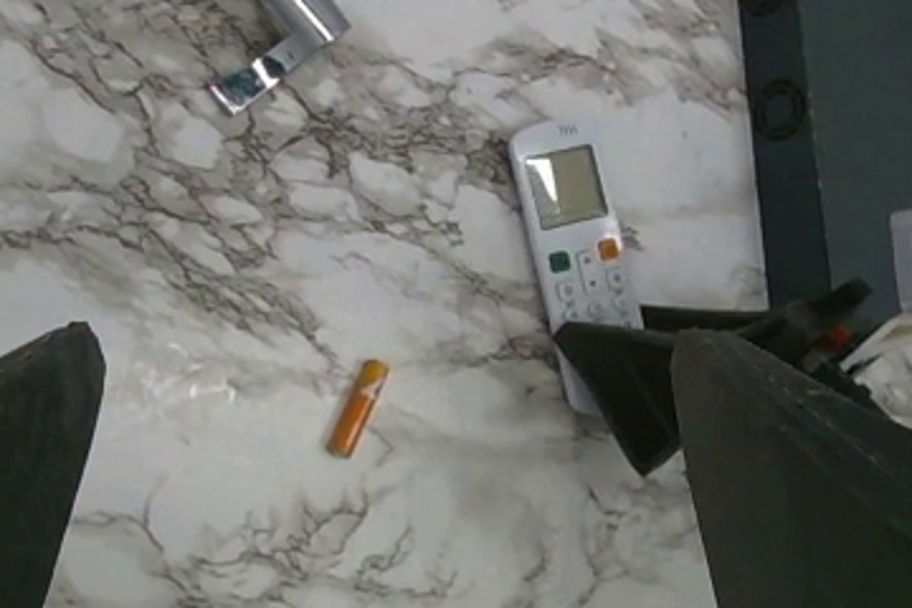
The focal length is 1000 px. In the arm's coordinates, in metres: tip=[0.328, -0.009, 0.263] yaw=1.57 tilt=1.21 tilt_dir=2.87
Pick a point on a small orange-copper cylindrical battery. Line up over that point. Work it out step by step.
Small orange-copper cylindrical battery: pixel (373, 371)
Going straight down, the gripper lands at: (8, 432)
Error right in the picture: about 0.143 m
Error up in the picture: about 0.029 m
Picture right, in the arm's axes = (cos(yaw), sin(yaw)) = (cos(1.57), sin(1.57)) = (0.001, 1.000)
Picture up, in the arm's axes = (-sin(yaw), cos(yaw)) = (-1.000, 0.001)
Move = error right * picture right + error up * picture up = 0.143 * (0.001, 1.000) + 0.029 * (-1.000, 0.001) = (-0.029, 0.143) m
Goal = tip + move = (0.328, -0.009) + (-0.029, 0.143) = (0.299, 0.134) m
Distance to move = sqrt((-0.029)^2 + 0.143^2) = 0.146 m
Lined up before moving (within 0.02 m)? 0.146 >= 0.02, so no
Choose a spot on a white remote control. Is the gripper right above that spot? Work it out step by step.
White remote control: pixel (576, 247)
Going straight down, the gripper lands at: (8, 432)
Error right in the picture: about 0.246 m
Error up in the picture: about 0.094 m
Picture right, in the arm's axes = (cos(yaw), sin(yaw)) = (cos(1.57), sin(1.57)) = (0.001, 1.000)
Picture up, in the arm's axes = (-sin(yaw), cos(yaw)) = (-1.000, 0.001)
Move = error right * picture right + error up * picture up = 0.246 * (0.001, 1.000) + 0.094 * (-1.000, 0.001) = (-0.094, 0.246) m
Goal = tip + move = (0.328, -0.009) + (-0.094, 0.246) = (0.234, 0.237) m
Distance to move = sqrt((-0.094)^2 + 0.246^2) = 0.263 m
Lined up (within 0.02 m)? 0.263 >= 0.02, so no
